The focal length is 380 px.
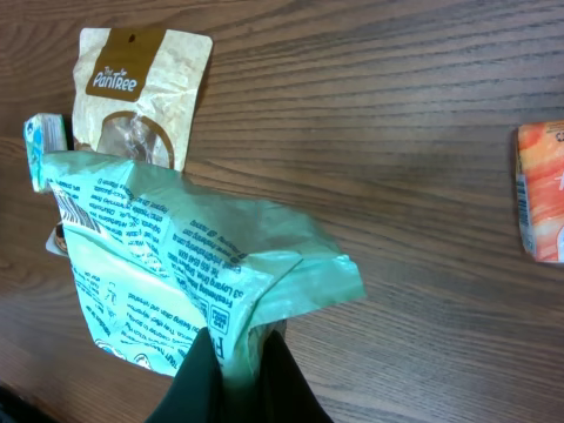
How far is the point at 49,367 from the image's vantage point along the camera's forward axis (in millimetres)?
468

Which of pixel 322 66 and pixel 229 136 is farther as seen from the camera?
pixel 229 136

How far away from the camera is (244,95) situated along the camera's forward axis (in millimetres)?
296

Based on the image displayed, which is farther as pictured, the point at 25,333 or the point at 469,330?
the point at 25,333

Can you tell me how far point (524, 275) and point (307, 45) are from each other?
20.5 cm

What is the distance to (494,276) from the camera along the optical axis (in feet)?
0.813

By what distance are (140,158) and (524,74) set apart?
274 mm

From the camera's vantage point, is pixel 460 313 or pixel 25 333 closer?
pixel 460 313

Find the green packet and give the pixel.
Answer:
[174,276]

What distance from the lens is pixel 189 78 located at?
0.295 metres

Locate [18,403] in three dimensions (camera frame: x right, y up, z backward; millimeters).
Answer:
(-377, -275, -512)

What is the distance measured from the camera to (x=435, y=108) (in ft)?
0.805

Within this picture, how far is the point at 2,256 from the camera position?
47.2 cm

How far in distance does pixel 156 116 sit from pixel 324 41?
143 millimetres

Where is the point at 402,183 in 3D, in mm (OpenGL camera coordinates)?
(80, 18, -261)

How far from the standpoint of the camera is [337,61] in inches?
10.40

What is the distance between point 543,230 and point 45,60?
1.492 feet

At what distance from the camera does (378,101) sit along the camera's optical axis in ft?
0.847
